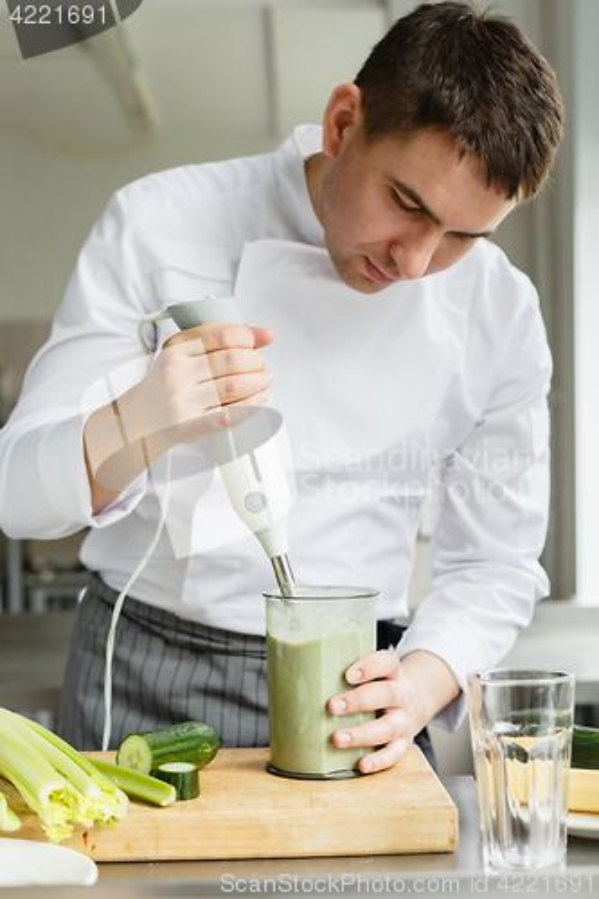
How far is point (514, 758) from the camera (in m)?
0.542
